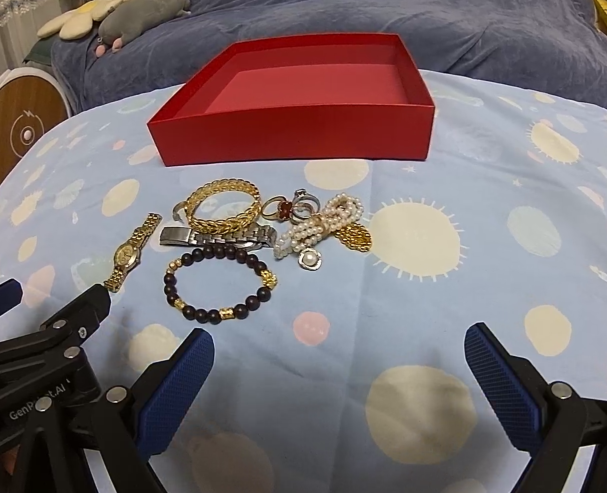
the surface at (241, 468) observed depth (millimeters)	113
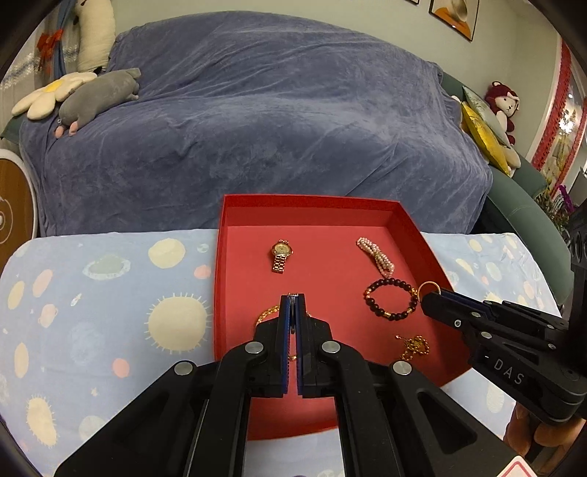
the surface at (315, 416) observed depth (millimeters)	151
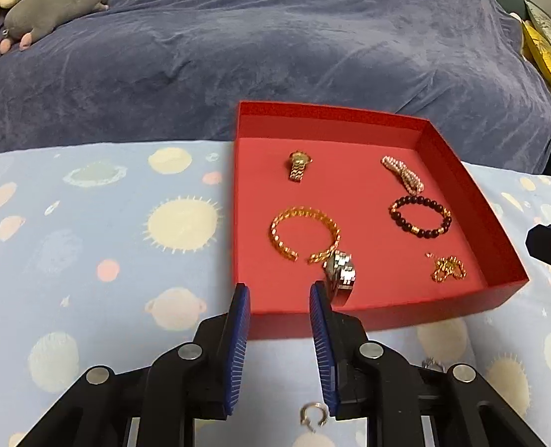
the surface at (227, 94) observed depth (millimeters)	712
